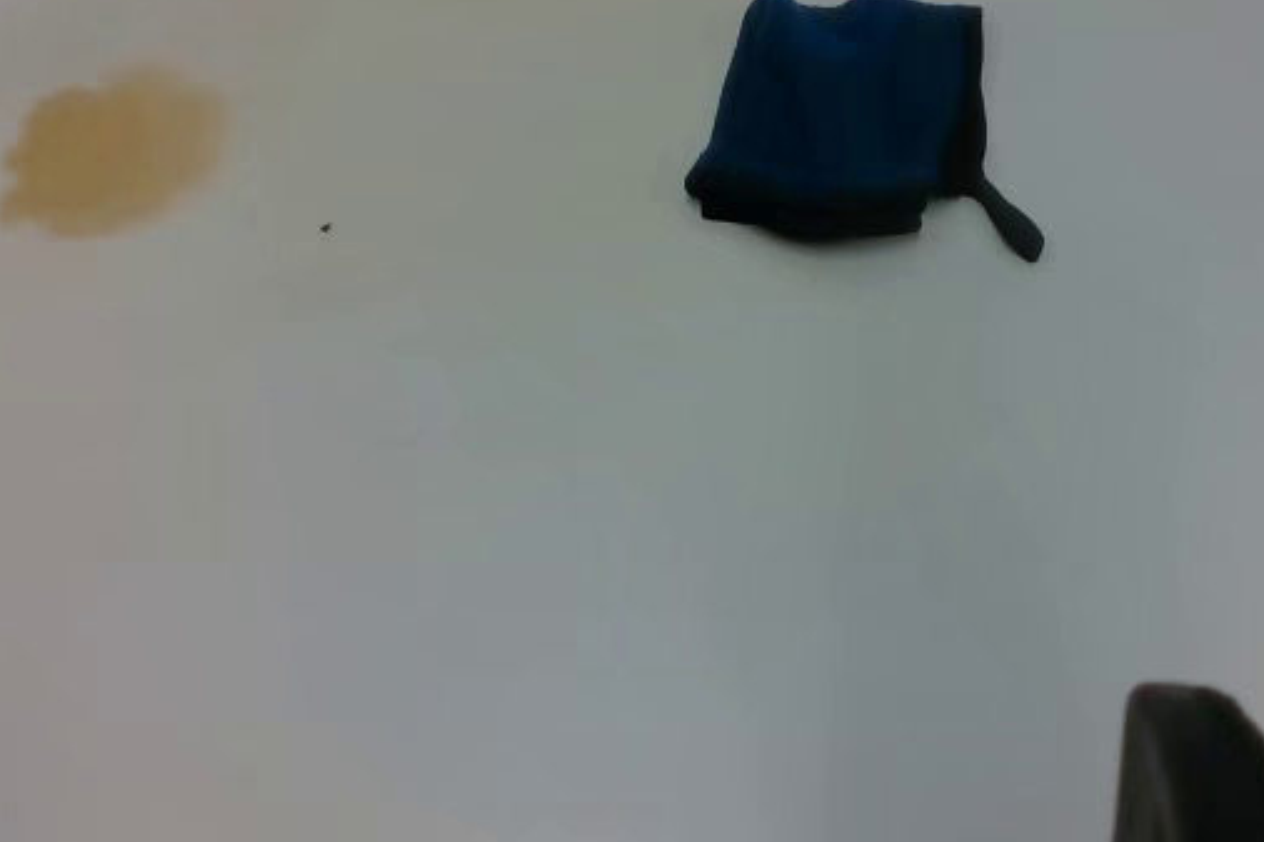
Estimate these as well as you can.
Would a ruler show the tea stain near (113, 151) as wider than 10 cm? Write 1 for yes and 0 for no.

0

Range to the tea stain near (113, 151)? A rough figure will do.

Looks like 61 cm.

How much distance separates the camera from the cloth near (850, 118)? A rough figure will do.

60 cm from the camera.

